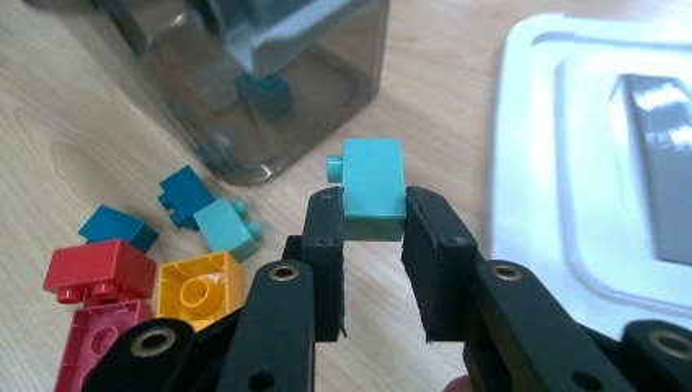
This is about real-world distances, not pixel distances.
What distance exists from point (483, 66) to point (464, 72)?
15 mm

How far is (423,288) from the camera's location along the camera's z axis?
0.275ft

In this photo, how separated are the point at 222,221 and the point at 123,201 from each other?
0.08 m

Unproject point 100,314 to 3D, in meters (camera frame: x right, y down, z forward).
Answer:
(-0.116, 0.056, 0.167)

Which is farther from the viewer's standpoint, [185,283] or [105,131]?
[105,131]

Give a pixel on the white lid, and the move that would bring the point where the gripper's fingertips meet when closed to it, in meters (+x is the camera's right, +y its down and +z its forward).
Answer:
(589,164), offset (0.123, -0.023, 0.077)

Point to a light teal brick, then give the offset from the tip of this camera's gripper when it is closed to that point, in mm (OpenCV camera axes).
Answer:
[372, 187], offset (0, -9, 3)

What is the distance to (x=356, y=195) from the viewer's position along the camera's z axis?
11.3 cm

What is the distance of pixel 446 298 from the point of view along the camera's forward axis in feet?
0.25

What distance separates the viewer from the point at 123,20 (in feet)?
0.32

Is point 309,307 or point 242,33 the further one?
point 242,33

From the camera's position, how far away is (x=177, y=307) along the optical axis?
16.5 cm

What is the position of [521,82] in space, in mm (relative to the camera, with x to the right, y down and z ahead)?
(110, -71, 221)

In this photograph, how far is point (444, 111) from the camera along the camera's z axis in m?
0.23

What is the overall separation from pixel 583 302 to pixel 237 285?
15.8 centimetres

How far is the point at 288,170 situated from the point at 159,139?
0.10m

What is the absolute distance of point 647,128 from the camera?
0.19 m

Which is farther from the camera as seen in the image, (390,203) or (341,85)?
(341,85)

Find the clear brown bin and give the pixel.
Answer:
(270, 90)

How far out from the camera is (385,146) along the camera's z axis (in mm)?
134
